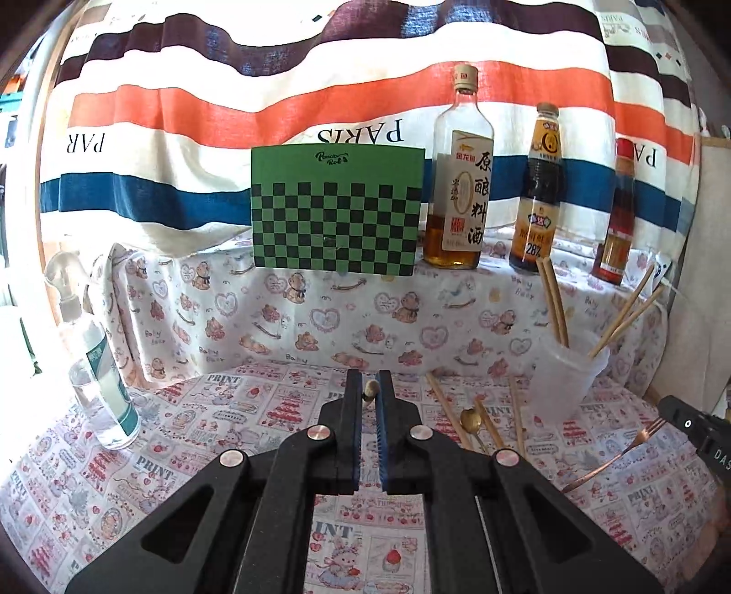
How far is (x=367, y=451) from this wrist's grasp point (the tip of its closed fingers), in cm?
16.1

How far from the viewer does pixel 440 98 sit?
0.278 m

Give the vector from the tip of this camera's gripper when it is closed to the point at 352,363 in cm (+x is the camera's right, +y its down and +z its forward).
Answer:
(-1.4, 4.0, 22.8)

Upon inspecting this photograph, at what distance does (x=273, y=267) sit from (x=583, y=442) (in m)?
0.427

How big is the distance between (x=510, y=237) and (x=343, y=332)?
30.2 centimetres

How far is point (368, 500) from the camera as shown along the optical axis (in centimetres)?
19.7

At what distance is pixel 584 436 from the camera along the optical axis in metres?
0.241

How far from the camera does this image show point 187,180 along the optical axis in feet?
0.921

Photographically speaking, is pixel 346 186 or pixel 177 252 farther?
pixel 177 252

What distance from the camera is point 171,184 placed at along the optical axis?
0.959 feet

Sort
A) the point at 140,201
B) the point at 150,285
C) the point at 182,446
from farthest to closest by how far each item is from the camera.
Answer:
the point at 150,285 > the point at 140,201 > the point at 182,446

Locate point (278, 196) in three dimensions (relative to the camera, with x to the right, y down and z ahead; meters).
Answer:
(-0.086, -0.110, 0.258)

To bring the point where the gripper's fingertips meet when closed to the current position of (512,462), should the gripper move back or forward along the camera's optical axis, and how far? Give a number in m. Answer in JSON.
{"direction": "back", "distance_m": 0.074}

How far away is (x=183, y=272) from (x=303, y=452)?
0.353 meters

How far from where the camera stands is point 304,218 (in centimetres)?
26.8

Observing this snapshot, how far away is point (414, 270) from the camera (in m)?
0.312

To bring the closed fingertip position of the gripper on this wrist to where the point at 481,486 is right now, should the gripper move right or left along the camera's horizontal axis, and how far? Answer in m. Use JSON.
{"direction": "right", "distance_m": 0.031}

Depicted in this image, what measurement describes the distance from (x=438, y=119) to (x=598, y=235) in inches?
10.41

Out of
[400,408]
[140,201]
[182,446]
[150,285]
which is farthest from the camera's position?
[150,285]

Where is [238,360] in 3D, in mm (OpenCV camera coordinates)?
(-181, 79, 369)

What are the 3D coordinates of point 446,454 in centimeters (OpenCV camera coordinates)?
(2.2, 3.9, 6.4)

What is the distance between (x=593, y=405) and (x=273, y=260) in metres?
0.480

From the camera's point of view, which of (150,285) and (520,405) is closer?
(520,405)

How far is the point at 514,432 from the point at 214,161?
19.80 inches

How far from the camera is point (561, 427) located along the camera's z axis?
0.865 ft

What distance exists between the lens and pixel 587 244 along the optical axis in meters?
0.406

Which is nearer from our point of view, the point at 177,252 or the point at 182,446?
the point at 182,446
